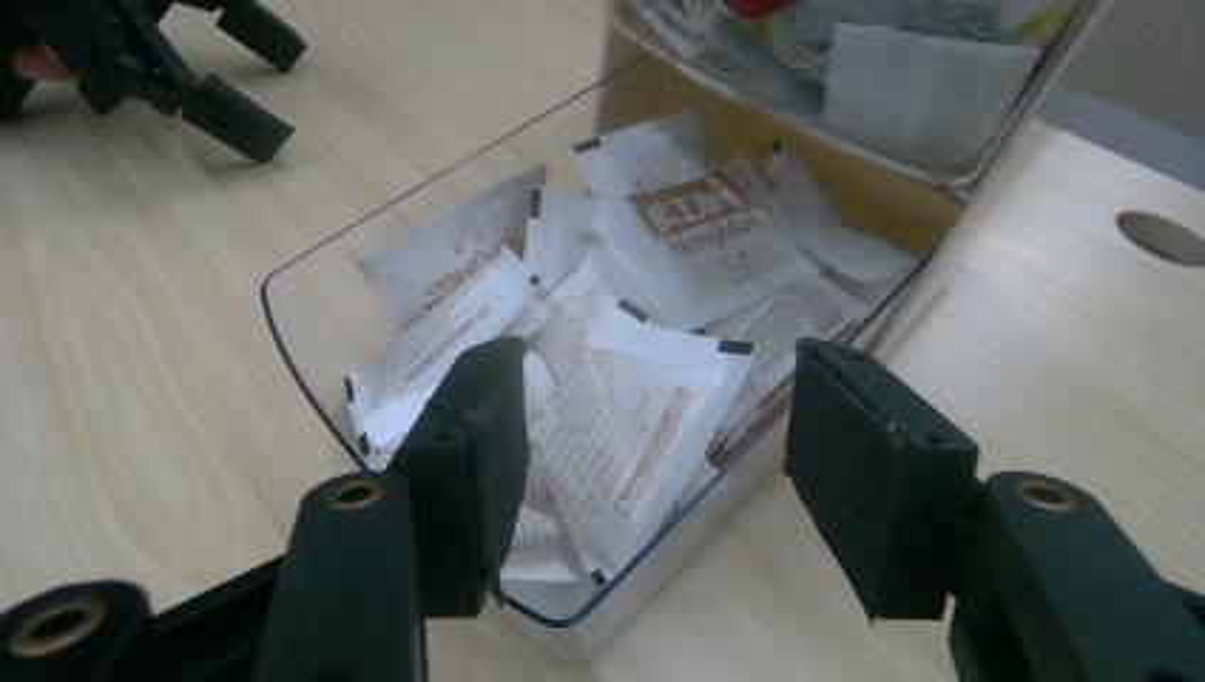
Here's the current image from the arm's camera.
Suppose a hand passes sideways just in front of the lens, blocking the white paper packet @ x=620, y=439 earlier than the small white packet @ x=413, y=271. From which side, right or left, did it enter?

Right.

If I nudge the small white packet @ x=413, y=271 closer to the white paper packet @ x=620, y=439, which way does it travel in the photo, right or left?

Right.

